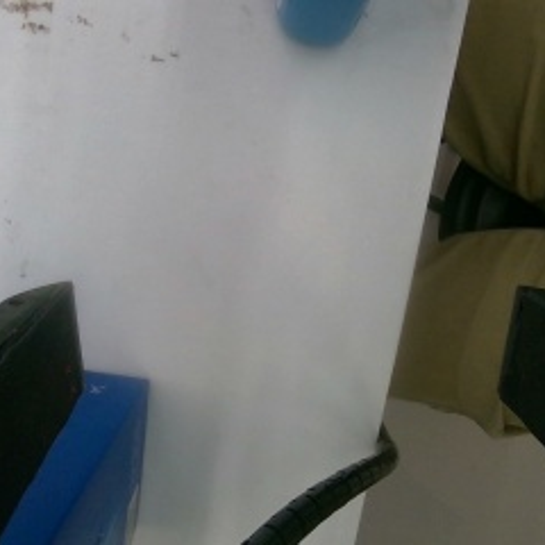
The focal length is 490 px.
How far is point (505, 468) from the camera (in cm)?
95.7
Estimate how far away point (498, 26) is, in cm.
36.3
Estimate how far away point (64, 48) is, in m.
0.266
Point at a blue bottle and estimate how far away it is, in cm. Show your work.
Pixel: (319, 21)
Opposite edges: (282, 23), (355, 23)
Apparent span = 355 − 282 = 73 px
True span ≈ 3.7 cm
Distance = focal length × true span ÷ apparent span = 490 × 3.7 ÷ 73 = 24.8 cm
